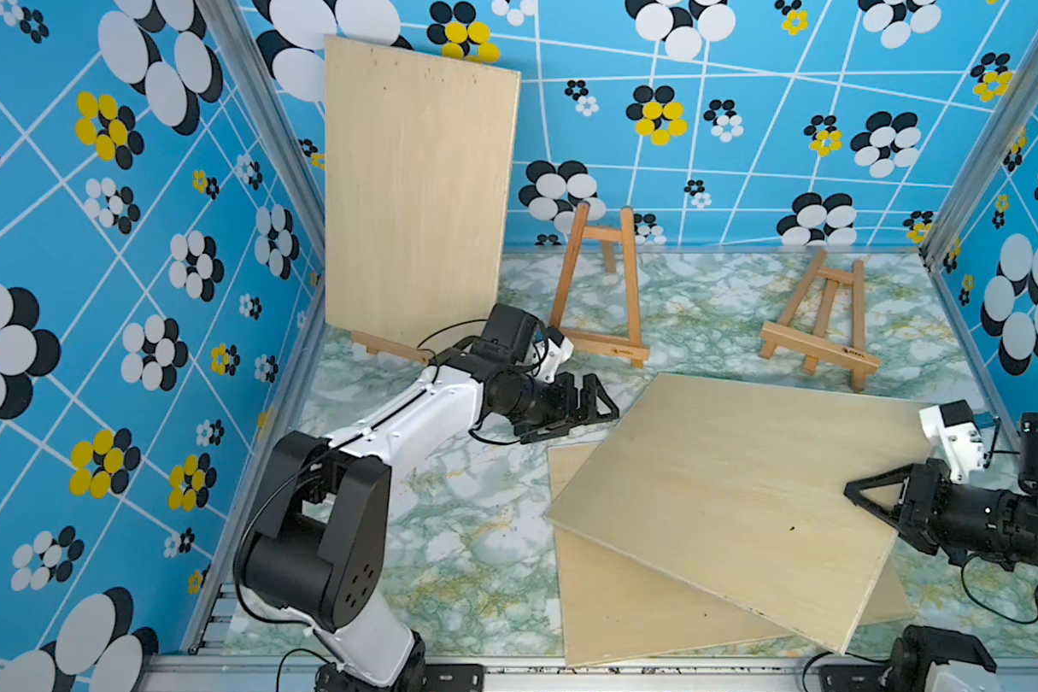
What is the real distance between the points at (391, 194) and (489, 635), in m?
0.618
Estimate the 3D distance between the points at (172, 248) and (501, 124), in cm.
45.6
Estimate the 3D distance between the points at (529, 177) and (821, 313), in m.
0.583
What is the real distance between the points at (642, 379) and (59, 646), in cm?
77.9
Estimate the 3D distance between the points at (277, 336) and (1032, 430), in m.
1.098
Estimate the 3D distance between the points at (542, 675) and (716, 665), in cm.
21.7
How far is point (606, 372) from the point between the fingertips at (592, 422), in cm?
18.4
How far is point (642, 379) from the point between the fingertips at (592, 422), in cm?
18.7
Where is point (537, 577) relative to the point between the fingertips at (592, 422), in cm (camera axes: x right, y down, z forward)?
-7.4, 20.2, -3.3
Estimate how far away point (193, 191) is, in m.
0.879
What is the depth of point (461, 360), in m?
0.674
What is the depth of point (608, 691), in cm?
77.1
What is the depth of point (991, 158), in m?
1.057
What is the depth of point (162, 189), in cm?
80.3
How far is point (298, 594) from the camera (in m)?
0.460
